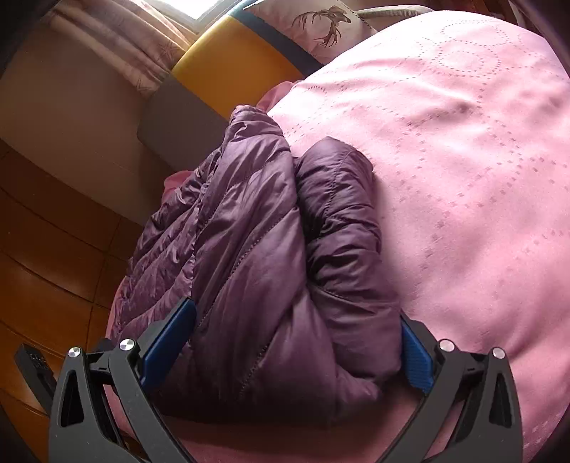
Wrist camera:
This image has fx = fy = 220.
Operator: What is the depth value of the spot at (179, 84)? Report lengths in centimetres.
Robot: The camera is 74.9 cm from the spot at (179, 84).
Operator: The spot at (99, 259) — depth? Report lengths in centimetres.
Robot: Looks like 111.5 cm.
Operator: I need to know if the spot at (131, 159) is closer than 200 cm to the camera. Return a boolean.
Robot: true
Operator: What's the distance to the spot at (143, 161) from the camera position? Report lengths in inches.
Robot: Roughly 47.8 in from the viewpoint.
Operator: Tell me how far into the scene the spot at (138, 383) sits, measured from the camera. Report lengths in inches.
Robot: Estimated at 1.9 in.
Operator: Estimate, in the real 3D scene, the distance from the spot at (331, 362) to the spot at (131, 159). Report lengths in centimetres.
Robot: Just about 164.4 cm.
